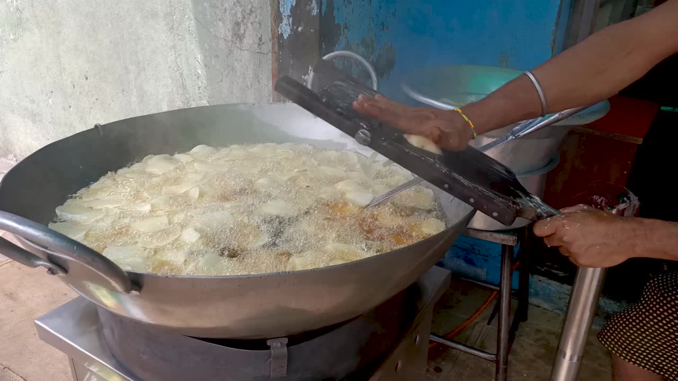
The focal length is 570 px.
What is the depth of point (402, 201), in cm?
88.5
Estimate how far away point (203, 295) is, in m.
0.546
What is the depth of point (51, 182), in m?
0.828
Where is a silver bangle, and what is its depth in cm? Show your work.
Pixel: (538, 91)
Opposite edges: (528, 70), (546, 114)
Apparent span = √((546 − 528)² + (114 − 70)²) = 48 px
Physical span ≈ 7.2 cm
Distance from the camera = focal length × physical span / apparent span = 570 × 7.2 / 48 = 85.5 cm
